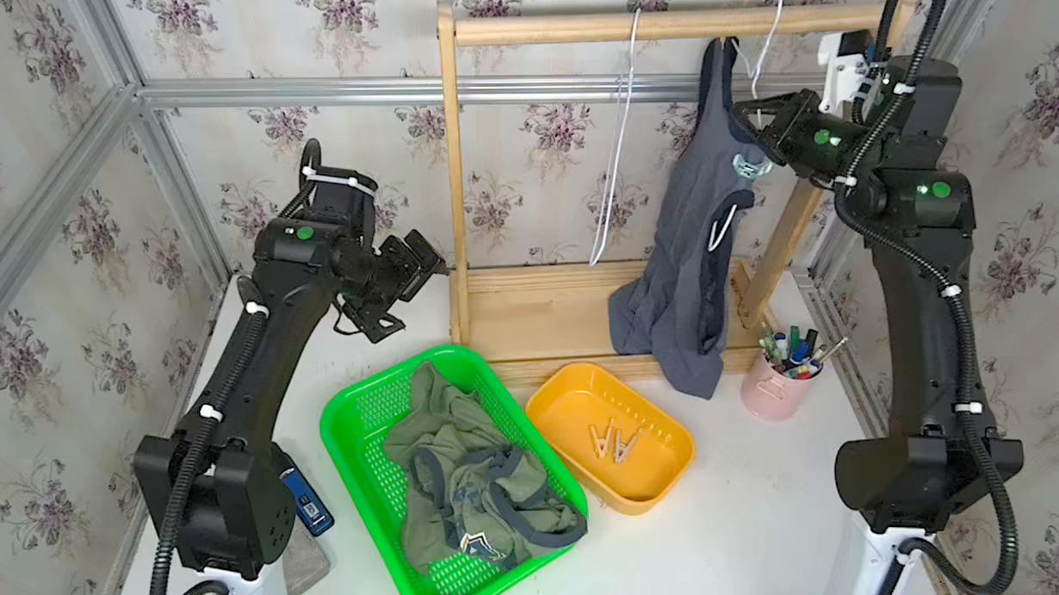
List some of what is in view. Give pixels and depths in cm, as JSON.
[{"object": "green graphic tank top", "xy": [469, 492], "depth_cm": 83.5}, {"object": "green perforated plastic basket", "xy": [357, 426], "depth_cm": 98.1}, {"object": "yellow plastic tray", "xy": [614, 443], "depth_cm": 97.9}]
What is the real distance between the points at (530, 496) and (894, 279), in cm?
48.5
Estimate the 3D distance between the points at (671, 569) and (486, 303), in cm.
57.3
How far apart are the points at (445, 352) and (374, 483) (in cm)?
22.4
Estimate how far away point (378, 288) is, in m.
0.710
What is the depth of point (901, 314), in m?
0.545
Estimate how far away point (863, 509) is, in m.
0.560
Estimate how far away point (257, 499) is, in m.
0.476
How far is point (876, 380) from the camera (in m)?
1.132
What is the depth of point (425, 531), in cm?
88.3
